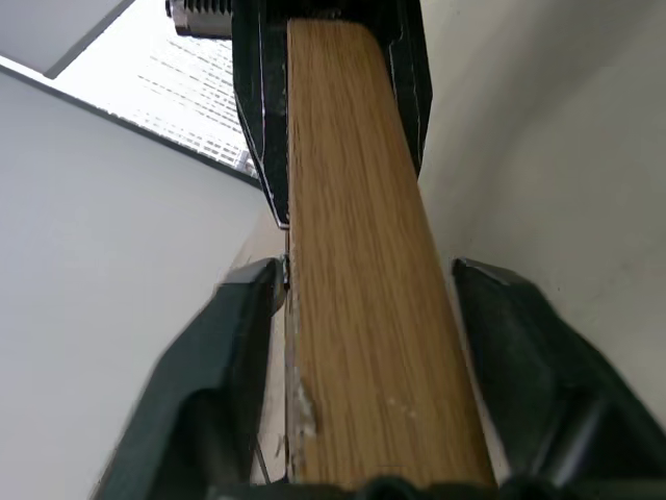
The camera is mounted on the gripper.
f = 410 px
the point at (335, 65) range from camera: 10.7 centimeters
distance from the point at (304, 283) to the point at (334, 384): 2.0 centimeters
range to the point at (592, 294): 10.0 centimeters
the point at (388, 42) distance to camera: 12.5 centimeters
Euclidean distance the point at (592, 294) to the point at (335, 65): 8.7 centimeters
